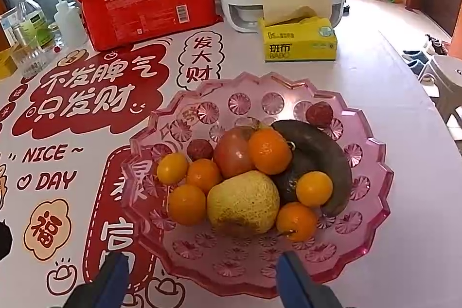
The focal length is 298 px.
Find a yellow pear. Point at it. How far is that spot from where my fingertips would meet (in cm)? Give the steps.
Where the fingertips would meet: pixel (203, 260), depth ≈ 12.9 cm
Yellow pear: pixel (243, 203), depth ≈ 25.8 cm
Forward = object depth - fingertip depth = 25.8 - 12.9 = 12.9 cm
Right of the fingertips ≈ 3.5 cm
Down from the fingertips ≈ -1.5 cm
Distance = √(forward² + right² + down²) = √(12.9² + 3.5² + (-1.5)²) = 13.5 cm
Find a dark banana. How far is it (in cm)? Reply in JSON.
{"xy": [322, 155], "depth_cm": 29.1}
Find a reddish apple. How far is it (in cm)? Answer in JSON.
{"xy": [233, 150], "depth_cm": 31.1}
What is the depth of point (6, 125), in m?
0.52
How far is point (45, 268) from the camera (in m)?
0.32
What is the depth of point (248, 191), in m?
0.26
